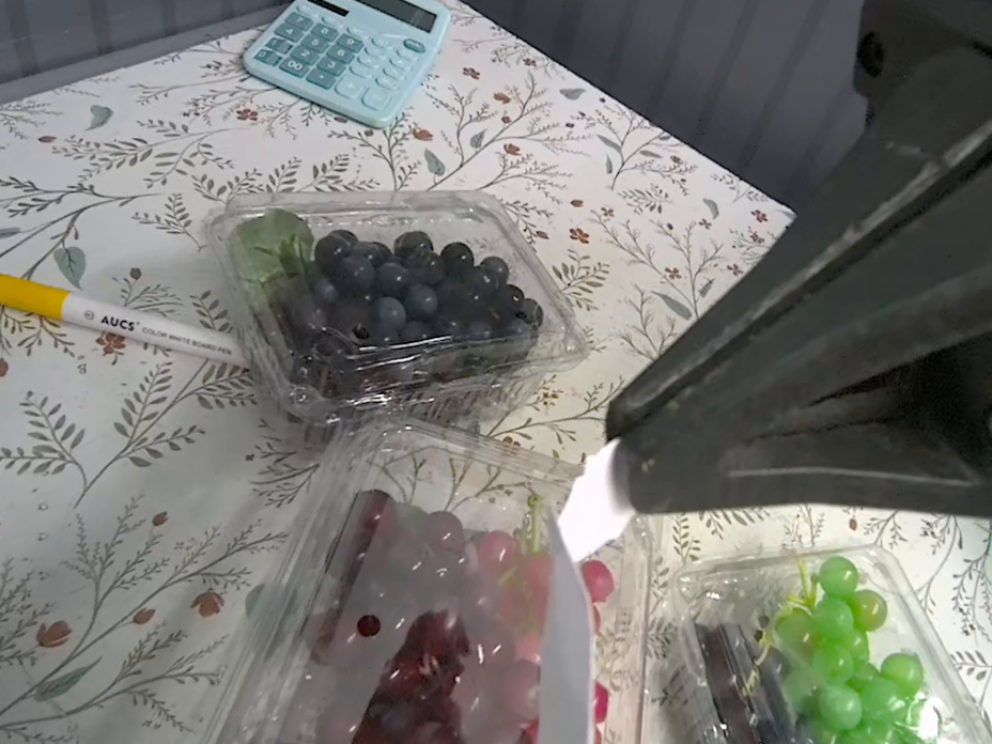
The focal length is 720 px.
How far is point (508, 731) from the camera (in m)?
0.26
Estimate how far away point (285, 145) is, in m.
0.52
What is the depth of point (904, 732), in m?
0.32
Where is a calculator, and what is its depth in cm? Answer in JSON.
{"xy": [347, 50], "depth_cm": 58.2}
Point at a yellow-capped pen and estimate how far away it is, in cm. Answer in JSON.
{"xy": [20, 295], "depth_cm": 36.9}
